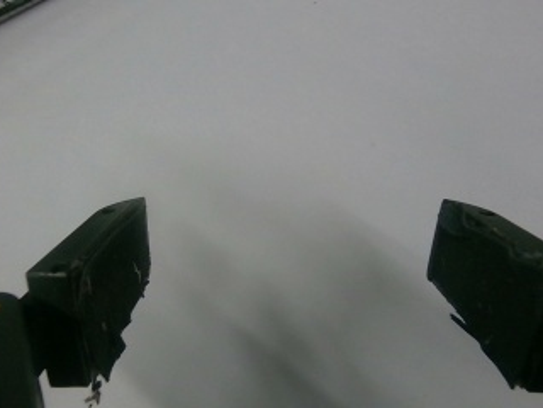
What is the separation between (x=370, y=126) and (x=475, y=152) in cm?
5.6

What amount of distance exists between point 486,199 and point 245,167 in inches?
4.66

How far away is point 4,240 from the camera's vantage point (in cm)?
15.7

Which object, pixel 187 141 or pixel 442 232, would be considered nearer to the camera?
pixel 442 232

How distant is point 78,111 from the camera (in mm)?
198

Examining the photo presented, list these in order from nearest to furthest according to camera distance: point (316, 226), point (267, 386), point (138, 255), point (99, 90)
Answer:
point (138, 255) → point (267, 386) → point (316, 226) → point (99, 90)

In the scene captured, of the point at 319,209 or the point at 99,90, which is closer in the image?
the point at 319,209

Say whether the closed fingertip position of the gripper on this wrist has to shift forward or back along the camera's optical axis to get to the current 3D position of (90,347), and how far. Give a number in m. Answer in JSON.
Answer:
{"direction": "back", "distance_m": 0.048}

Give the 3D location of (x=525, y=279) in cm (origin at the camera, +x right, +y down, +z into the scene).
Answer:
(4.6, 1.4, 6.8)

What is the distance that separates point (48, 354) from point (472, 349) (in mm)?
148

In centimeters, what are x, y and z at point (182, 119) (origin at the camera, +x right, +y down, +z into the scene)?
(-4.9, -4.6, 19.9)

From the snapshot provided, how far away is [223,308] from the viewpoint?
14.9 centimetres

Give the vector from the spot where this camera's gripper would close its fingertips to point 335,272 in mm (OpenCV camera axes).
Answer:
(24, 23, 47)

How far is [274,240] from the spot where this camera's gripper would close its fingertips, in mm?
54

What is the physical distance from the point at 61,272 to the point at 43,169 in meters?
0.14

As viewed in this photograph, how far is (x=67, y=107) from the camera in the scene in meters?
0.20

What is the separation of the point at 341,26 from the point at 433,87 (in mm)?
75

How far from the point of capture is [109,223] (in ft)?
0.25

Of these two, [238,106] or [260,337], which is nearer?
[260,337]

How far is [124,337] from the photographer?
0.14m

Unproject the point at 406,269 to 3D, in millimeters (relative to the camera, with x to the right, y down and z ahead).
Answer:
(58, 28, 163)

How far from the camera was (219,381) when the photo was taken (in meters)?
0.14

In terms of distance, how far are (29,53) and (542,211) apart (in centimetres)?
29.7

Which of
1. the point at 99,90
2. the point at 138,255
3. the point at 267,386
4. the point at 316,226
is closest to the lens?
the point at 138,255

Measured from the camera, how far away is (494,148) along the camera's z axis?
0.659 ft

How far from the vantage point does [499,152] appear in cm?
20.0

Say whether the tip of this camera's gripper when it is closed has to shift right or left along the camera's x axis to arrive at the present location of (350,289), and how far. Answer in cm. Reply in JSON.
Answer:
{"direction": "right", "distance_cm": 3.0}
